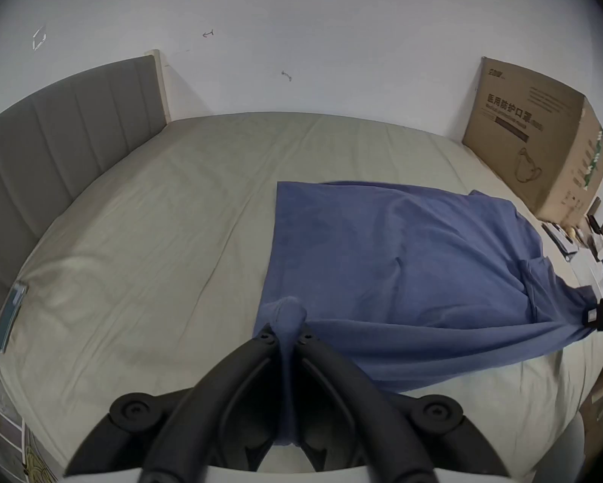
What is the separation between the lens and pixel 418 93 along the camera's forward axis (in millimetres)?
722

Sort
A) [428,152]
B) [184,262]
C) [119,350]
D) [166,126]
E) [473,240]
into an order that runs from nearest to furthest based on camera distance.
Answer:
[119,350]
[184,262]
[473,240]
[428,152]
[166,126]

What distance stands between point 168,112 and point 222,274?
1012mm

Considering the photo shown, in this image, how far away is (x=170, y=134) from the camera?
65.3 cm

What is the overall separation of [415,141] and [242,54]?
0.78 meters

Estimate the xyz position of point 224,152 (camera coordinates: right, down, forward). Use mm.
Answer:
(-200, -231, 502)

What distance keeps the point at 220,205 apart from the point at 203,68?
0.80 meters

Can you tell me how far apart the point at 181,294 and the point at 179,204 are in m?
0.20

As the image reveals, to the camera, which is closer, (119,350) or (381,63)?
(119,350)

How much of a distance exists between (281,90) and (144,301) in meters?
0.91

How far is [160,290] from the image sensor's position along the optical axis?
229mm

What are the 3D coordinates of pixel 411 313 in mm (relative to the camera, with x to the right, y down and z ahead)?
(120, 79, 207)

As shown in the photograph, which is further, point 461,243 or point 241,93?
point 241,93

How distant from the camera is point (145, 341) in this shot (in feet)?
0.60

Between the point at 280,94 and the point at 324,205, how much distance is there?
74.0cm

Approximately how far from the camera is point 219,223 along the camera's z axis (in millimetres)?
318

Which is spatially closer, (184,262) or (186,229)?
(184,262)

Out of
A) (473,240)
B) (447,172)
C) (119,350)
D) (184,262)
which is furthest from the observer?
(447,172)

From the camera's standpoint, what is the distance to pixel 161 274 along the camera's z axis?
245mm

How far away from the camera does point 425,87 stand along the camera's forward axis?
0.69m

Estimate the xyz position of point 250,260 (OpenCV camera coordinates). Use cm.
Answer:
(-6.6, 2.6, 27.3)

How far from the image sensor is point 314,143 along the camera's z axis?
1.835 feet

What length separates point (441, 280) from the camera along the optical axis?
240 mm
